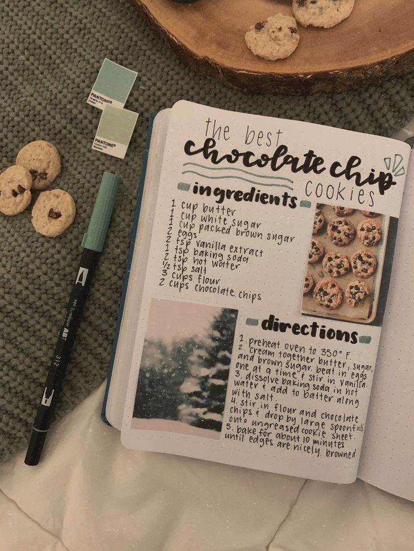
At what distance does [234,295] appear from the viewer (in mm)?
391

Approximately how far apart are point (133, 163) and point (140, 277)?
0.11 meters

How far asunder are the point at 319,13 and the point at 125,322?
1.03ft

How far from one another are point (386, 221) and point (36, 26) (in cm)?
39

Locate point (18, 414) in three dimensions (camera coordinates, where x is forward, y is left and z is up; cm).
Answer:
(41, 17, -13)

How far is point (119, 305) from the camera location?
1.36 feet

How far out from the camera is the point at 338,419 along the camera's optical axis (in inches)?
15.2

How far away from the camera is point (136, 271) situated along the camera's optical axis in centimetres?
40

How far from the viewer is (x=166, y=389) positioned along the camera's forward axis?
0.39 meters

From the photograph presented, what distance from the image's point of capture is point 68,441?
0.41 metres

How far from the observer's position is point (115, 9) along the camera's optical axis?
44 centimetres

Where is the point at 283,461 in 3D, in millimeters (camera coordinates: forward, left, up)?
(391, -67, -164)

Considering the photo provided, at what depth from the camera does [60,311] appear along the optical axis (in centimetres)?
42

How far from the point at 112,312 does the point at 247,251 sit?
138 millimetres

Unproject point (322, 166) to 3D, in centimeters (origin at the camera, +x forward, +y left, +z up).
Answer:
(39, -10, 10)

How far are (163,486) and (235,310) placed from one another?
171 millimetres

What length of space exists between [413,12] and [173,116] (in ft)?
0.71

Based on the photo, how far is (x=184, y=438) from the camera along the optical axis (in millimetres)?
393
